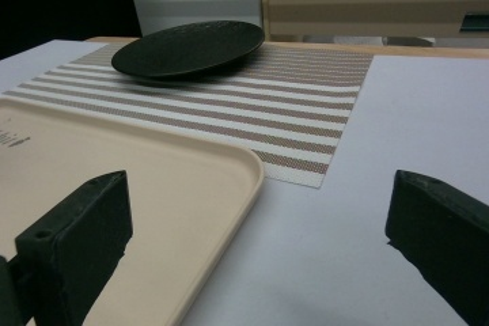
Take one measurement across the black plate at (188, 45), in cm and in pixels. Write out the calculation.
Real size ≈ 20.0 cm
Edge pixels: (111, 64), (263, 34)
Apparent size = sqrt((263 - 111)^2 + (64 - 34)^2) = 155 px
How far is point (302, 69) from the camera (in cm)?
34.3
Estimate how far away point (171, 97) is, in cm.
32.8
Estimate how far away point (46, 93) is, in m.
0.386
